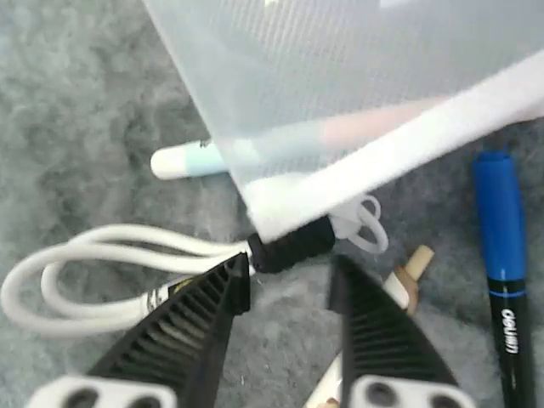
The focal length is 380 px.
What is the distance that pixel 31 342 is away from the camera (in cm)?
18.3

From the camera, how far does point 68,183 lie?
0.539 feet

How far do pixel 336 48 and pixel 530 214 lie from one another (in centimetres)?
8.6

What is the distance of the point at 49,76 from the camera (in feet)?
0.52

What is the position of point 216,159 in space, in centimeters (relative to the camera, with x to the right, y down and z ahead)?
(-2.3, -1.7, 14.1)

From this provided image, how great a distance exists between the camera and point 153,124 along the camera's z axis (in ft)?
0.50

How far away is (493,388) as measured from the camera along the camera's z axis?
0.463 feet

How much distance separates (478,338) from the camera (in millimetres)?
139

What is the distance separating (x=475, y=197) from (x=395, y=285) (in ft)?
0.13

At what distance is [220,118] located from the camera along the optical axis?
14.5cm

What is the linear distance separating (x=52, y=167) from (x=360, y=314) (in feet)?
0.47

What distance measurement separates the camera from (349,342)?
0.298 ft

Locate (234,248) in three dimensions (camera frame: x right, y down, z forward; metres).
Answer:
(-0.018, 0.017, 0.150)

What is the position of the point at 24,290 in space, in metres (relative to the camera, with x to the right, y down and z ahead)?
(-0.119, 0.040, 0.179)

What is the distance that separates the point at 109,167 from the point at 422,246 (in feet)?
0.42

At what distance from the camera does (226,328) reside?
111 millimetres

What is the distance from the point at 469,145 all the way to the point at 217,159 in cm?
8.8

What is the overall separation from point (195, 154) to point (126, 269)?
0.207 ft
